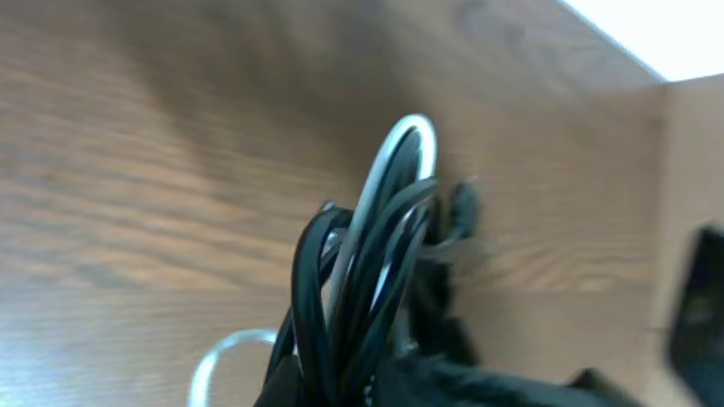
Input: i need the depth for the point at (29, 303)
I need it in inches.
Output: Estimated at 9.5 in.
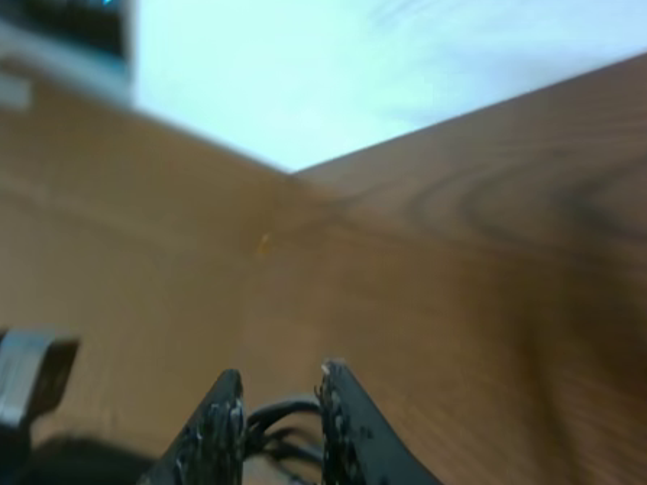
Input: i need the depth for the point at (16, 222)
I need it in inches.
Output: Estimated at 31.5 in.
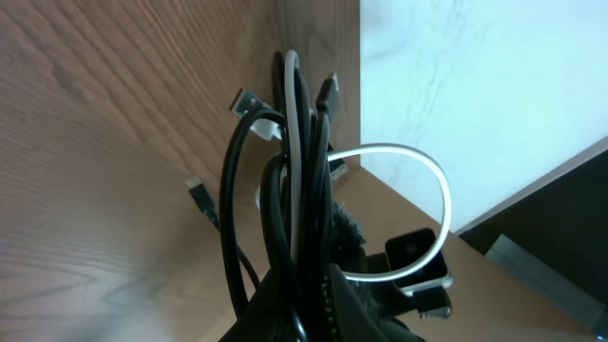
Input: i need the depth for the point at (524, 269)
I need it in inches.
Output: Estimated at 33.7 in.
